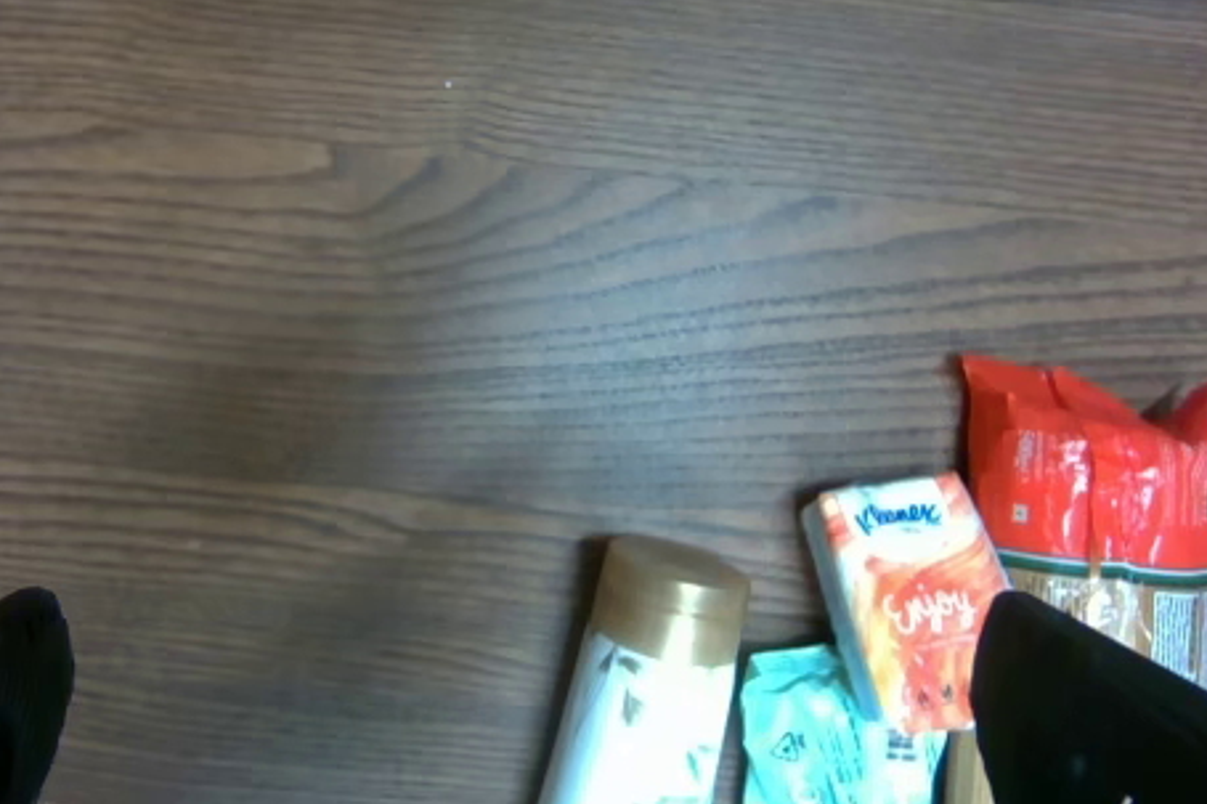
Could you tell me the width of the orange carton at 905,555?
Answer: 5.8 cm.
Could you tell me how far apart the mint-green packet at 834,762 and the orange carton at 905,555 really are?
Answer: 7.2 cm.
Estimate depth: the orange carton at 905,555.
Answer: 28.0 cm.
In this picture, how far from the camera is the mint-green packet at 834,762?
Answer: 27.9 cm.
